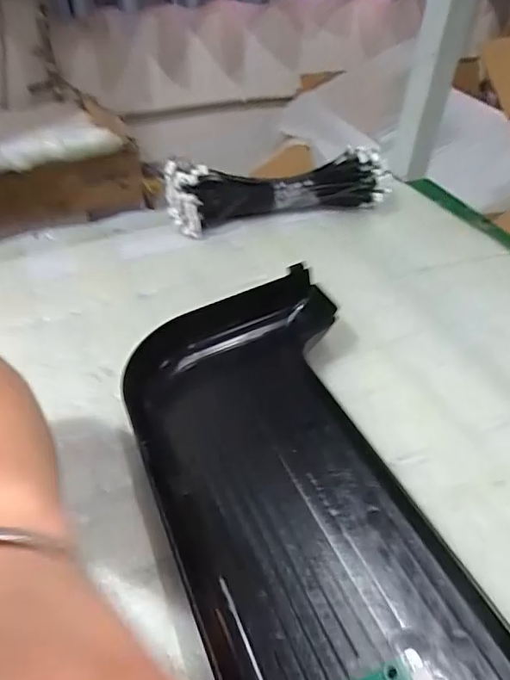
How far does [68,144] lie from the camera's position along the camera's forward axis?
4.953 feet

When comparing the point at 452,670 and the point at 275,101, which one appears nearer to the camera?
the point at 452,670

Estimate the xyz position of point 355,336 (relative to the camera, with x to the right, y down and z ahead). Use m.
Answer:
(0.092, -0.003, 0.476)

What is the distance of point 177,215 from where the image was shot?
0.60 meters

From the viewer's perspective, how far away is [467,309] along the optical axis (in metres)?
0.52

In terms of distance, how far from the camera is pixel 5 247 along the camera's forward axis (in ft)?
1.81

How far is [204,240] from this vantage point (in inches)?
22.98

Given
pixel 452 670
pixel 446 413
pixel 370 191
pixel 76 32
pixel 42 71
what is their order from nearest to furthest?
pixel 452 670 → pixel 446 413 → pixel 370 191 → pixel 76 32 → pixel 42 71

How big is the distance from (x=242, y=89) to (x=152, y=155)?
514mm

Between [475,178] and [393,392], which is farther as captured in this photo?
[475,178]

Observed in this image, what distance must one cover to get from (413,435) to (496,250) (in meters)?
0.32

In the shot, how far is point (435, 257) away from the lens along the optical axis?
579mm

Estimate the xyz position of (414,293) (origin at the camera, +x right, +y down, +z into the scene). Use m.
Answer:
(0.163, -0.048, 0.528)

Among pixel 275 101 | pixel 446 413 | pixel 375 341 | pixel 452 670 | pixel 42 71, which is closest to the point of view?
pixel 452 670

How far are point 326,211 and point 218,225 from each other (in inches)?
5.57

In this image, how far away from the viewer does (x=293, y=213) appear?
2.103 ft

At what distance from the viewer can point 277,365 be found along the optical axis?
0.45 metres

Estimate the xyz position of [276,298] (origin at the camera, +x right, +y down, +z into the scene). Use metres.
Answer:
(0.019, -0.036, 0.451)

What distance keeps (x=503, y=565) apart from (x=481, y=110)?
1.05 m

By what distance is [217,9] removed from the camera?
166.7 centimetres

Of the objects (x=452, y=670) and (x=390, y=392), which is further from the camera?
(x=390, y=392)

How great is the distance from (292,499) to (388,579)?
7.5 centimetres

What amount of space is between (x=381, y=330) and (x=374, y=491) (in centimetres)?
19.2
